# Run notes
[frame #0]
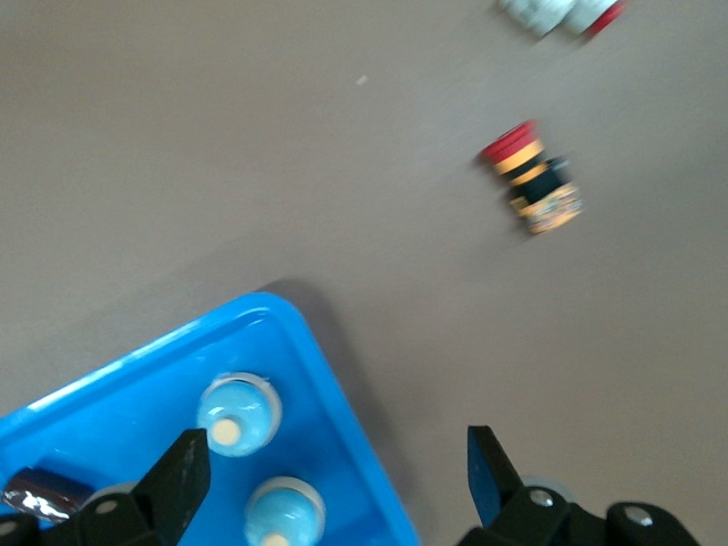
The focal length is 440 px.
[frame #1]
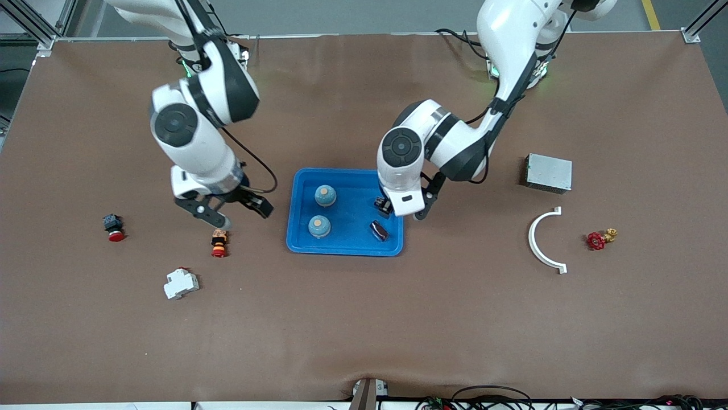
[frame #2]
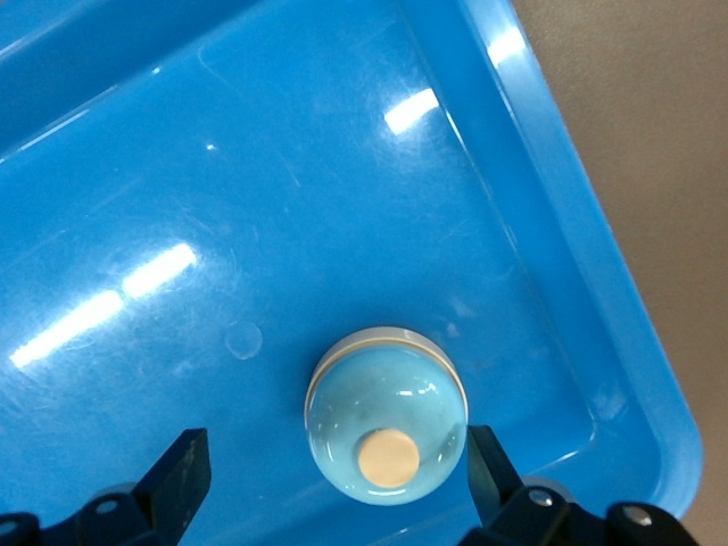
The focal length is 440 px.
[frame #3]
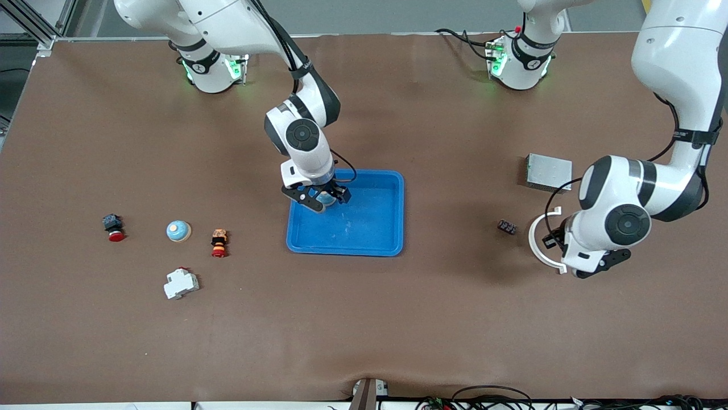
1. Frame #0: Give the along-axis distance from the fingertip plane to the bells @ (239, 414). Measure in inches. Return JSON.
{"answer_in": 6.3}
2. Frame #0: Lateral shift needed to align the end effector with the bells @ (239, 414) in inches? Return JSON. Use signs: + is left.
{"left_in": 3.3}
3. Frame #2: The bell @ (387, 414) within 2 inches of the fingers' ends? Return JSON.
{"answer": true}
